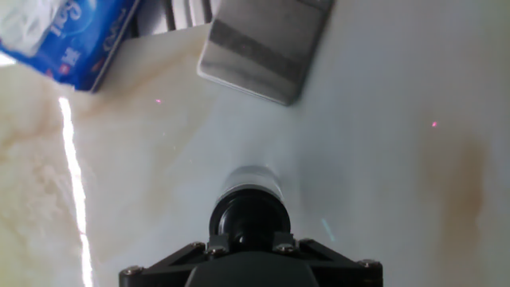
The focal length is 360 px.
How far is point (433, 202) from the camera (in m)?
0.39
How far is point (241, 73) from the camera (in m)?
0.37
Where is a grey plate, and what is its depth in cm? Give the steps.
Location: (257, 54)
Edge pixels: (214, 20), (312, 54)
Span in pixels = √((312 − 214)² + (54 − 20)²) = 104 px
Physical span ≈ 10.5 cm
Distance from the camera = focal length × physical span / span in pixels = 360 × 10.5 / 104 = 36.3 cm
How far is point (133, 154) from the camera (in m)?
0.39
